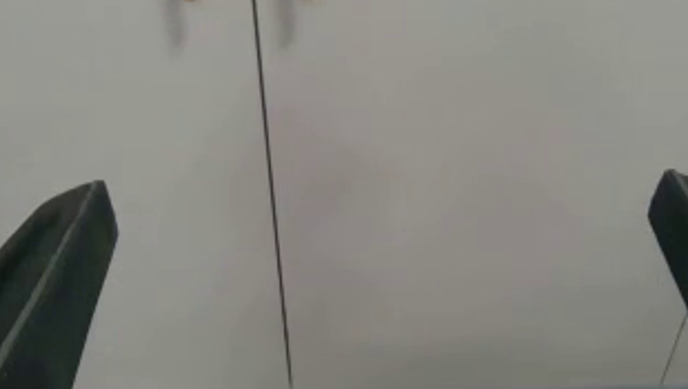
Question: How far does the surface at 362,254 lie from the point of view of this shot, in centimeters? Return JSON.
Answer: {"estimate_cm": 68.2}

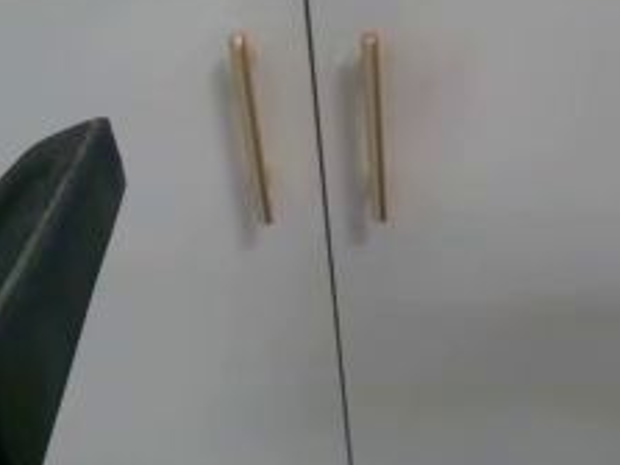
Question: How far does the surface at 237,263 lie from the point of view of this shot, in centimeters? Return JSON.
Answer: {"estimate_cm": 71.5}

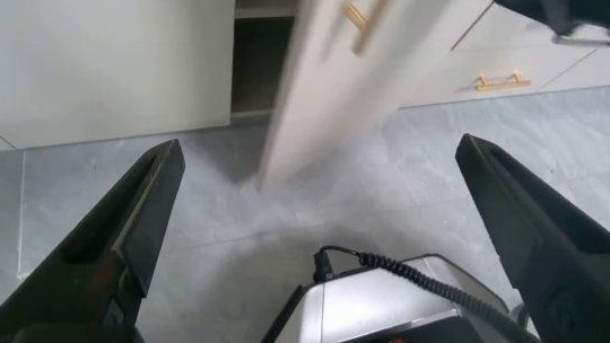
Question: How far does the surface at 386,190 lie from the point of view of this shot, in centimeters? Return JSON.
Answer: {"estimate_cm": 93.9}

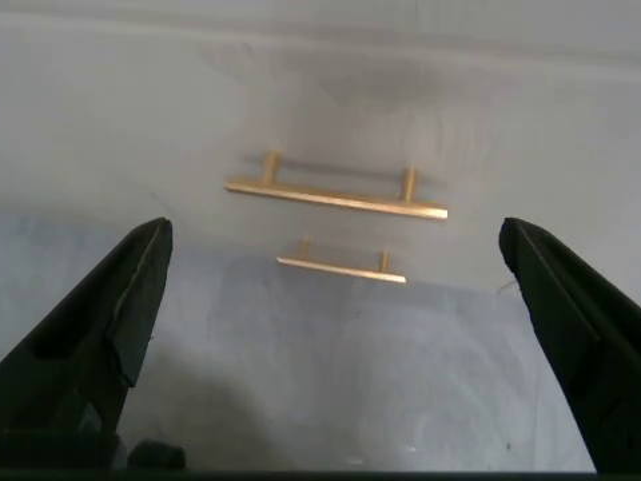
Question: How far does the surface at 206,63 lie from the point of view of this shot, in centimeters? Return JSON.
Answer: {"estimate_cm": 22.7}

